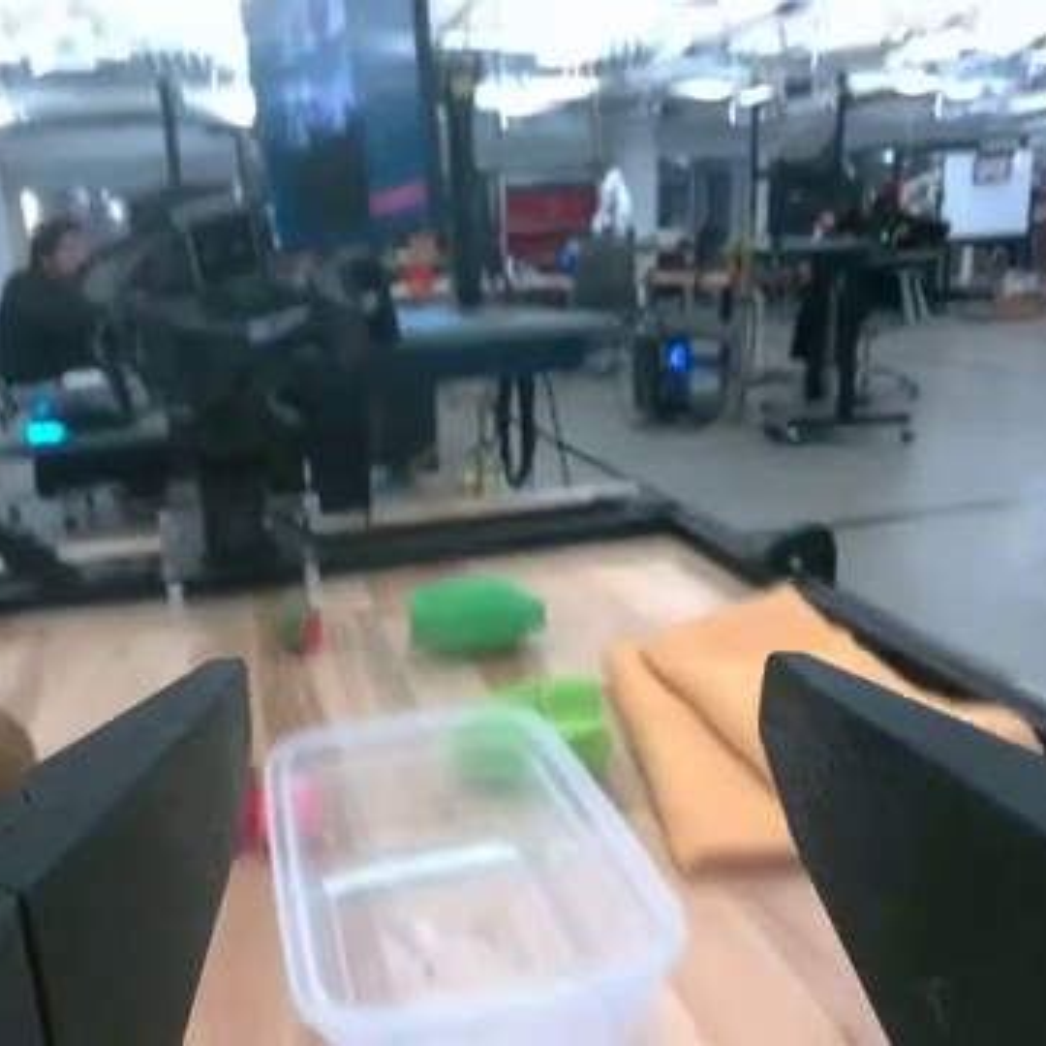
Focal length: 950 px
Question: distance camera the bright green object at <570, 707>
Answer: Roughly 460 millimetres

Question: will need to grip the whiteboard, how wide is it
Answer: Roughly 495 millimetres

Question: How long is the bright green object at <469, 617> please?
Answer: Roughly 85 millimetres

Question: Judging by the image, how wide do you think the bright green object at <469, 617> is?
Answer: Roughly 51 millimetres

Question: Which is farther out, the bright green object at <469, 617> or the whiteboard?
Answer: The whiteboard

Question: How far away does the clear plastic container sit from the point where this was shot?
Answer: Roughly 392 millimetres

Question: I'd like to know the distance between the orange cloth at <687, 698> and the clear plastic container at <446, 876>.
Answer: Roughly 172 millimetres

